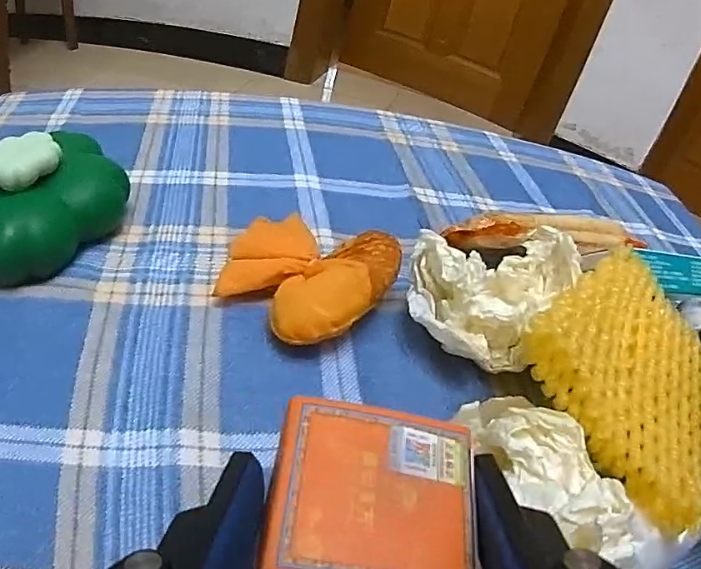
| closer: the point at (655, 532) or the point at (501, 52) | the point at (655, 532) |
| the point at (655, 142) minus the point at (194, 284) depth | 4.5ft |
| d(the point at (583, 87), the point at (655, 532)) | 5.7ft |
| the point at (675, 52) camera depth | 4.4ft |
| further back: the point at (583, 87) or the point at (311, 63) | the point at (311, 63) |
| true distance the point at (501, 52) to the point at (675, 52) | 2.2ft |
